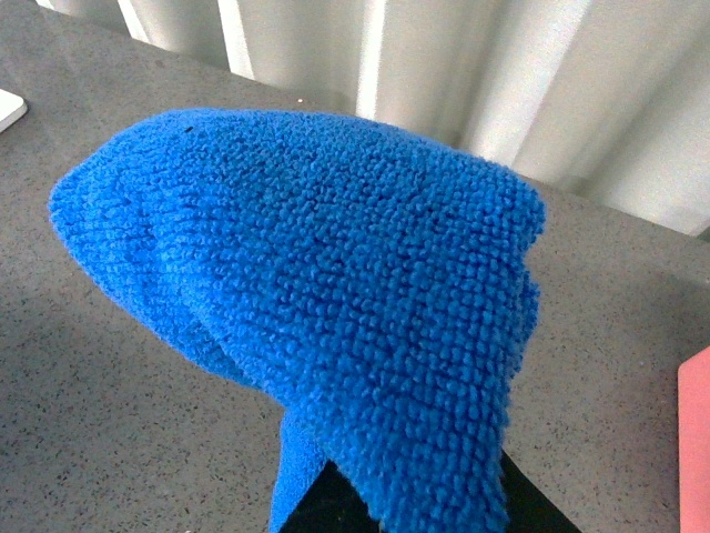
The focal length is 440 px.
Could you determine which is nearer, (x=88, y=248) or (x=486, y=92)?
(x=88, y=248)

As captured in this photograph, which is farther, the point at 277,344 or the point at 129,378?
the point at 129,378

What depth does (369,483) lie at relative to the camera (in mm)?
62

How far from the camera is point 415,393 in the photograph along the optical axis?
0.063 m

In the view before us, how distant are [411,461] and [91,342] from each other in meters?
0.356

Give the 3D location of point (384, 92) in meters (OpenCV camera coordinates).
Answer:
(0.031, -0.189, 0.464)

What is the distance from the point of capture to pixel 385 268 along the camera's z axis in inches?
2.73

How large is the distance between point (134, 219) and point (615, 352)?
1.275ft

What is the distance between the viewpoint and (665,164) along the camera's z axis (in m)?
0.409

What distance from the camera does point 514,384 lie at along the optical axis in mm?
345

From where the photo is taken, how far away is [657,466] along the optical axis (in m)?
0.318

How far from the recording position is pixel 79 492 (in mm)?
290

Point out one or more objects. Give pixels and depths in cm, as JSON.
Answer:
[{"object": "towel", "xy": [323, 289], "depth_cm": 6.8}]

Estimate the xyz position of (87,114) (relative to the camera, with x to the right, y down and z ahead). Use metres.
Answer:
(-0.292, -0.171, 0.477)

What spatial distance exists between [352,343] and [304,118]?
0.050 meters

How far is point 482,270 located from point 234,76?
539 mm

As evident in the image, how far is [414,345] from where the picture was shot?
6.5 centimetres

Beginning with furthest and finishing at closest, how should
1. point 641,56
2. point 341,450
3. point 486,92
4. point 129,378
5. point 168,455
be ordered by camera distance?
point 486,92 → point 641,56 → point 129,378 → point 168,455 → point 341,450
